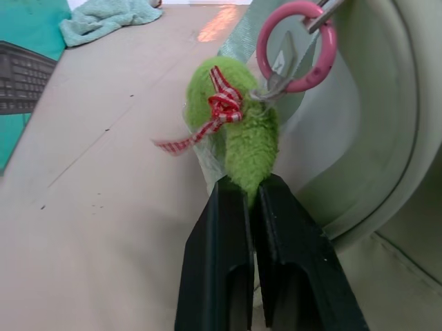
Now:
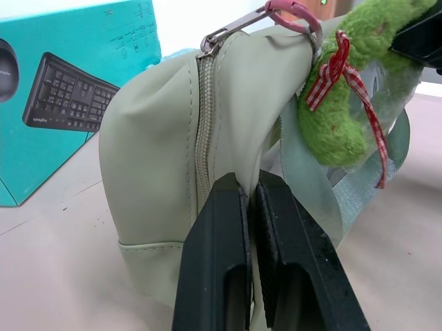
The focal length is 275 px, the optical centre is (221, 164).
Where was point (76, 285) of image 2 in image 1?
[110, 281]
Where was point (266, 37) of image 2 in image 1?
out of view
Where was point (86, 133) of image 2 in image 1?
[22, 115]
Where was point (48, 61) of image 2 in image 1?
out of view
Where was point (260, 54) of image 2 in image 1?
out of view
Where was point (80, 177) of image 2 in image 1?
[42, 167]
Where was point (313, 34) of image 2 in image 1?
moved
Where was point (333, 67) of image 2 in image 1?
moved
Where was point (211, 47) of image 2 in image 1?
moved
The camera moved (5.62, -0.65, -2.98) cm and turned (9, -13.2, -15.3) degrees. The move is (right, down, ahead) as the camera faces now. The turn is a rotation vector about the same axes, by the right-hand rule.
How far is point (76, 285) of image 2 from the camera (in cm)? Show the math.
Same point in image 1: (110, 281)
Lens distortion: small
With the camera's turn undone = (110, 281) rotated by (-9, 13.2, 15.3) degrees = (141, 298)
Shift in x = 141 - 76 = 65 px
Pixels from centre = 141 - 221 = -80 px
Depth = (focal length * move right - pixels from centre * move ahead) / shift = (275 * 5.62 - (-80) * (-2.98)) / 65 = (1545.5 - 238.4) / 65 = 1307.1 / 65 = 20.1 cm
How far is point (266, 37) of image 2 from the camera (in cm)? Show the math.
Same point in image 1: out of view, so can't triangulate
Depth ≈ 10.3 cm
